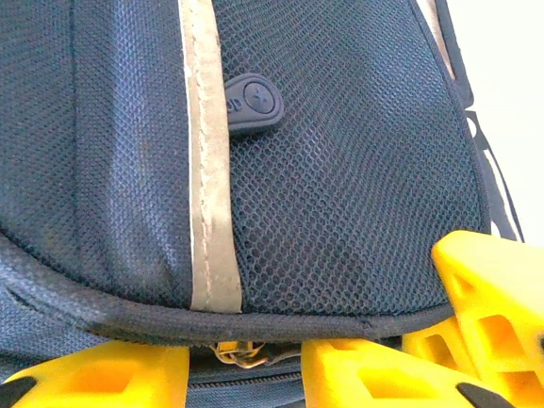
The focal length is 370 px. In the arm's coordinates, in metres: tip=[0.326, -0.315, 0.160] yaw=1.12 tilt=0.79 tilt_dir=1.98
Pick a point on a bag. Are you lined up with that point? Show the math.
Bag: pixel (105, 212)
Spot straight below the gripper: (244, 339)
Error right in the picture ≈ -0.037 m
Error up in the picture ≈ 0.030 m
Picture right, in the arm's axes = (cos(yaw), sin(yaw)) = (cos(1.12), sin(1.12)) = (0.436, 0.900)
Picture up, in the arm's axes = (-sin(yaw), cos(yaw)) = (-0.900, 0.436)
Move = error right * picture right + error up * picture up = -0.037 * (0.436, 0.900) + 0.030 * (-0.900, 0.436) = (-0.043, -0.020) m
Target = tip + move = (0.326, -0.315) + (-0.043, -0.020) = (0.283, -0.335) m
Length of the move = sqrt((-0.043)^2 + (-0.020)^2) = 0.047 m
Lined up (within 0.02 m)? 0.047 >= 0.02, so no
